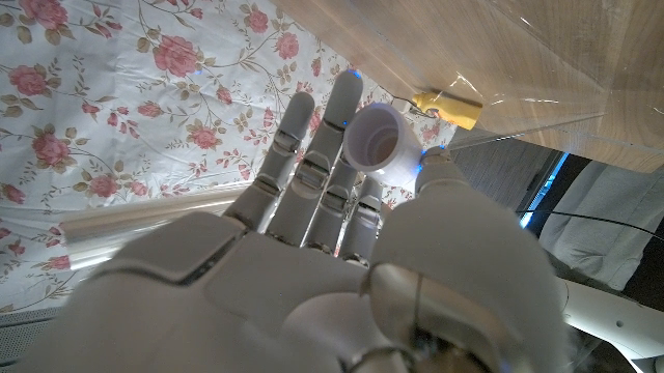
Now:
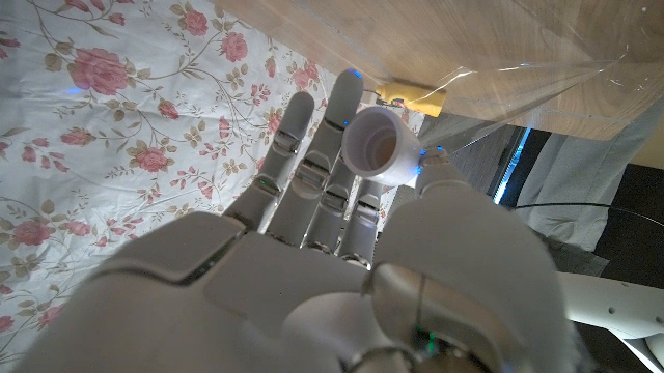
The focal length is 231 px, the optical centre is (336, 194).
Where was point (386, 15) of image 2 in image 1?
[436, 28]
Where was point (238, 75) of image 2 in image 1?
[287, 71]
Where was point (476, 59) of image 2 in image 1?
[519, 81]
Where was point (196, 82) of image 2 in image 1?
[251, 73]
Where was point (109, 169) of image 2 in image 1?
[170, 140]
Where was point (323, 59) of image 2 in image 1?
[364, 64]
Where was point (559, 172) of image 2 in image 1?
[593, 204]
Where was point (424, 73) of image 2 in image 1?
[463, 85]
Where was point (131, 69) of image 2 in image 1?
[200, 57]
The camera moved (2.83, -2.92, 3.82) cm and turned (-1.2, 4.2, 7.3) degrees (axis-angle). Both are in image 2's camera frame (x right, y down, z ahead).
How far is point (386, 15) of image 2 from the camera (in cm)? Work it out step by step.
Match in image 1: (436, 28)
Lens distortion: small, but non-square pixels can throw off triangulation
Depth by eye ≈ 34.2 cm
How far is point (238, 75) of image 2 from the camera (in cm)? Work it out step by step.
Match in image 1: (287, 71)
Lens distortion: small, but non-square pixels can throw off triangulation
Depth by eye ≈ 61.8 cm
